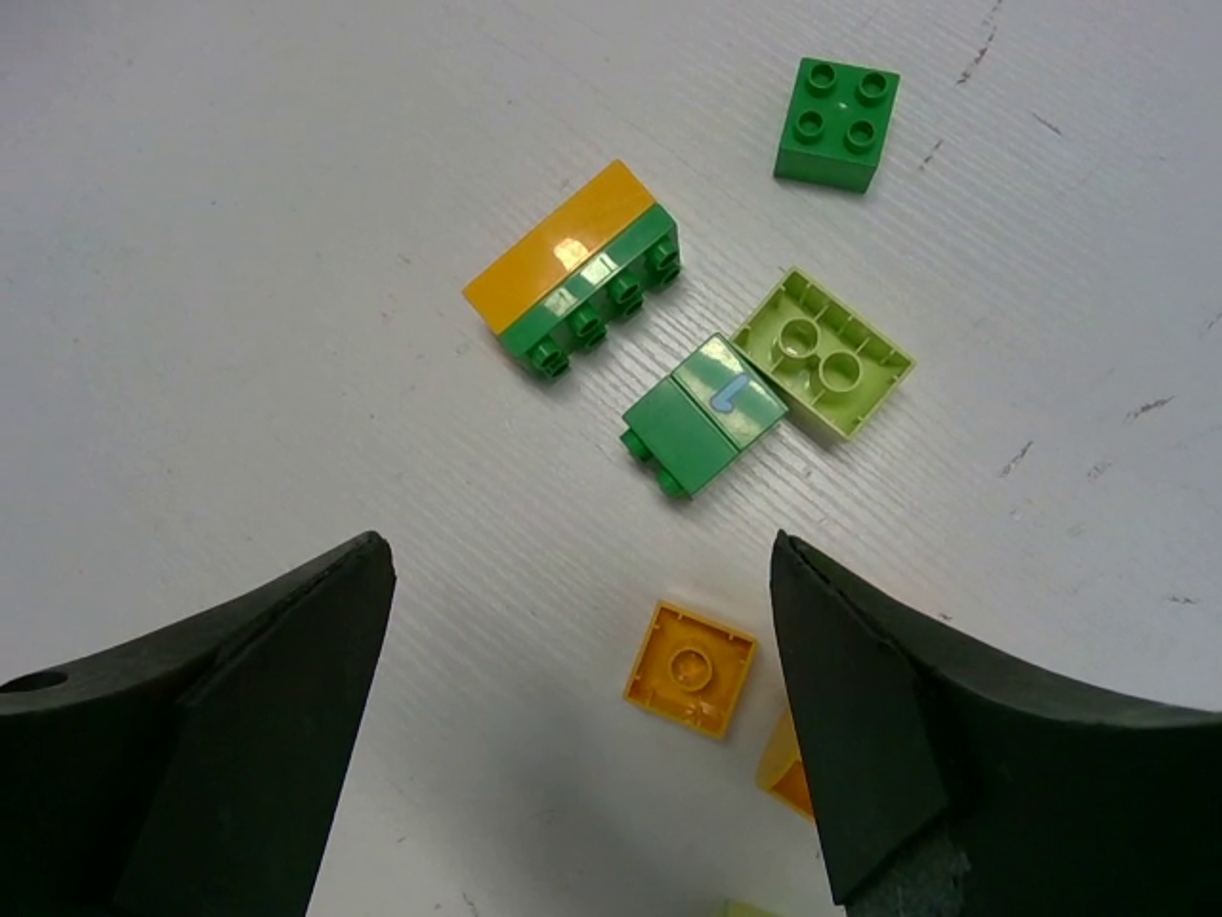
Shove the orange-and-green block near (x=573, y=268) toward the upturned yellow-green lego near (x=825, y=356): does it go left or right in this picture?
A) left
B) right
B
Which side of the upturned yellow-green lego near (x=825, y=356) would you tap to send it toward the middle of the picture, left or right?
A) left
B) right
B
